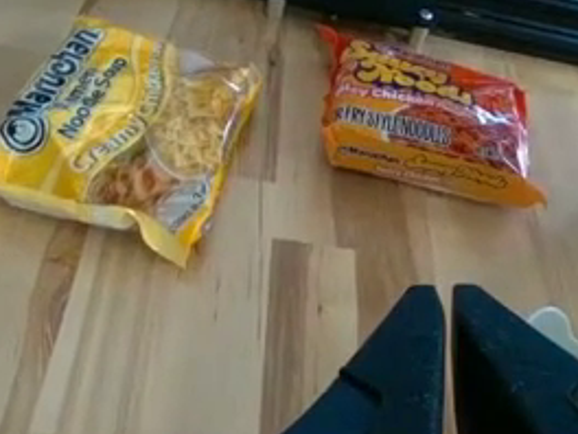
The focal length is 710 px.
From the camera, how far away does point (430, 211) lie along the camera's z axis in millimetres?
408

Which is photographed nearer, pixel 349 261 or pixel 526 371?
pixel 526 371

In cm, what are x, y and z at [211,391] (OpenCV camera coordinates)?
(-3.2, 7.4, 31.2)

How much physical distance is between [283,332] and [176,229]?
0.069 meters

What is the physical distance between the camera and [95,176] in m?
0.343

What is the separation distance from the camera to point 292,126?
1.418 ft

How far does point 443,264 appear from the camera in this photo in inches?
15.06

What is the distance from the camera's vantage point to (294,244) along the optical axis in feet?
1.224

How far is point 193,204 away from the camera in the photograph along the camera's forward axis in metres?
0.348

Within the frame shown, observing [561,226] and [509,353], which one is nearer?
[509,353]

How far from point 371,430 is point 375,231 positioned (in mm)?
329

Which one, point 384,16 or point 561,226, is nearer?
point 561,226

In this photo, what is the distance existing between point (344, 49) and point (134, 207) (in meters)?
0.181

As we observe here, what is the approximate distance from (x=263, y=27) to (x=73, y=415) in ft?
0.972

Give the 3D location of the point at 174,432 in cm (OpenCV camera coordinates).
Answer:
(-4.5, 8.7, 29.8)

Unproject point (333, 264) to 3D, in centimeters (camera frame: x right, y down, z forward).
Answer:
(2.4, 2.4, 36.9)

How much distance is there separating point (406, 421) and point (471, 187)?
353mm

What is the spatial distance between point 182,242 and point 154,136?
5.8cm

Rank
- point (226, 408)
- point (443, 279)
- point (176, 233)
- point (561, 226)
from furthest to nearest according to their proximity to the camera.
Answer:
1. point (561, 226)
2. point (443, 279)
3. point (176, 233)
4. point (226, 408)

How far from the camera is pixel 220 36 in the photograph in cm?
47.9

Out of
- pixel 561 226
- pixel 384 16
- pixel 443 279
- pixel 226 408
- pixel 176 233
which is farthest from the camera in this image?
pixel 384 16

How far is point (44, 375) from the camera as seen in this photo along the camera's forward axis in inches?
11.98

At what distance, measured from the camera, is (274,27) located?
0.492 m
